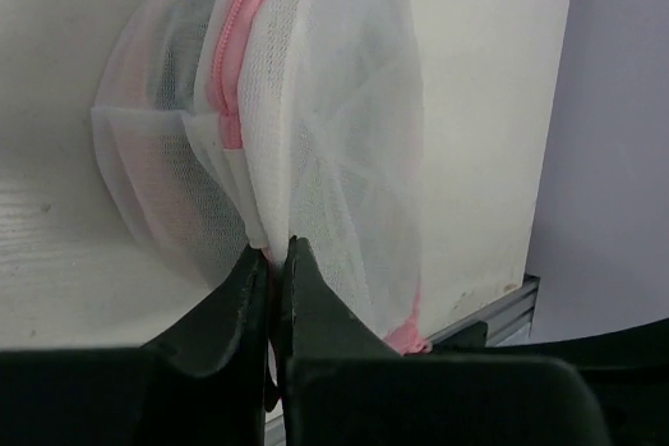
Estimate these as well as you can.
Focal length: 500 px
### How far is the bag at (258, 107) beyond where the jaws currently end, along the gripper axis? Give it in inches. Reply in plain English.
Only counting the approach direction, the bag at (258, 107) is forward of the fingertip plane by 0.5 inches.

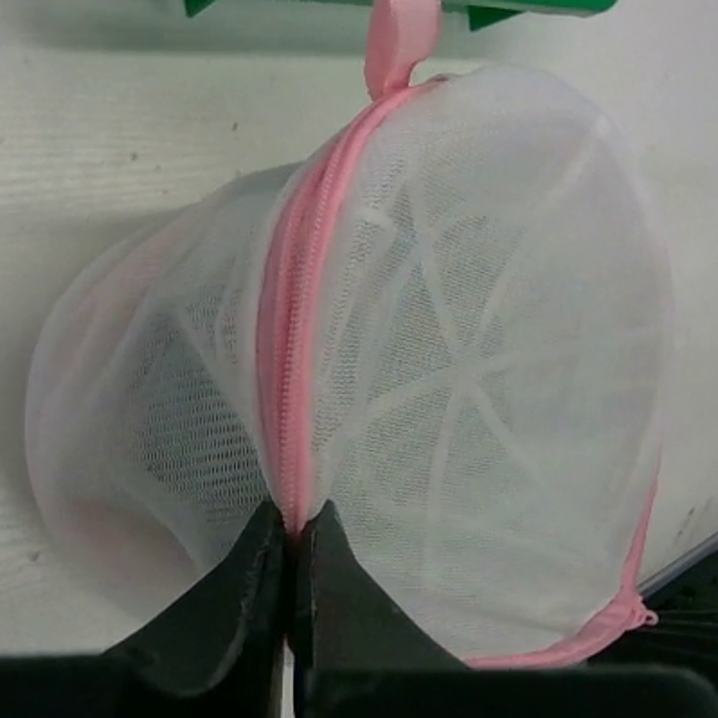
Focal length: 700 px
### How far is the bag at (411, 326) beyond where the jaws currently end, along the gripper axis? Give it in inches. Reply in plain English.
Only counting the approach direction, the bag at (411, 326) is forward of the fingertip plane by 2.0 inches.

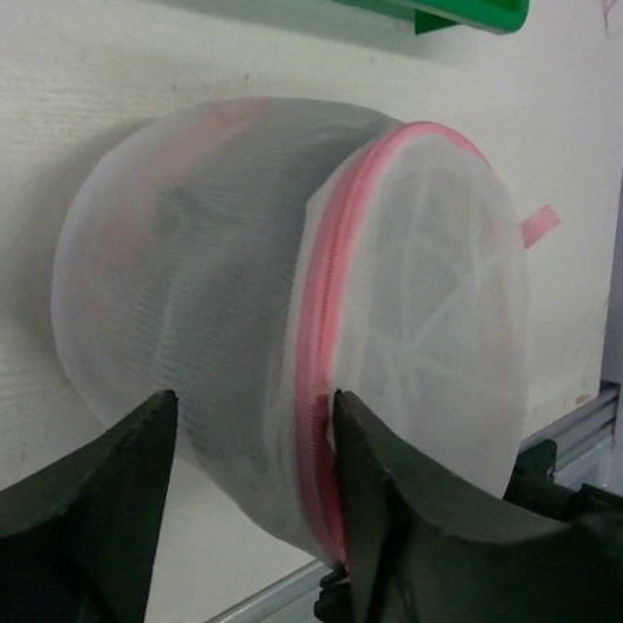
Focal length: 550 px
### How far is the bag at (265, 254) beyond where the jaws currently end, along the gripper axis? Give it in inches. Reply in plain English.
Only counting the approach direction, the bag at (265, 254) is forward of the fingertip plane by 1.2 inches.

